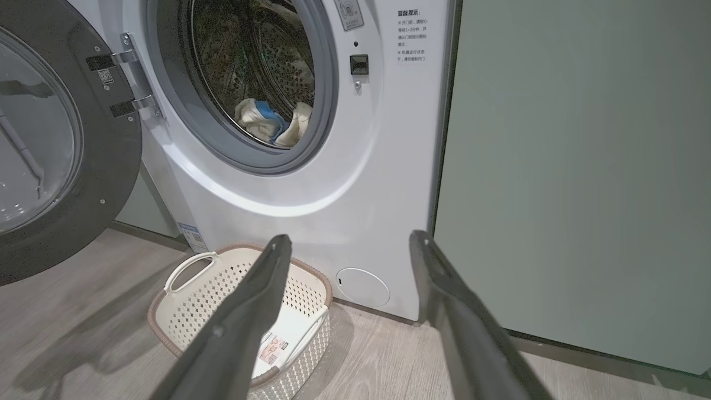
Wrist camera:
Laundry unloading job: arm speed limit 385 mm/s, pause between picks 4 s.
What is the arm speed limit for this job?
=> 385 mm/s
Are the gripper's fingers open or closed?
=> They are open.
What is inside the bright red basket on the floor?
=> The basket is cream, not red; a white item with red print is in it.
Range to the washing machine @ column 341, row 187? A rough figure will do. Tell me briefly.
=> I'd estimate 18 in.
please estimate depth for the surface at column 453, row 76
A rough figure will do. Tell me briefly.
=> Estimated at 12 in.
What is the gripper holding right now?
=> Nothing, it's empty.
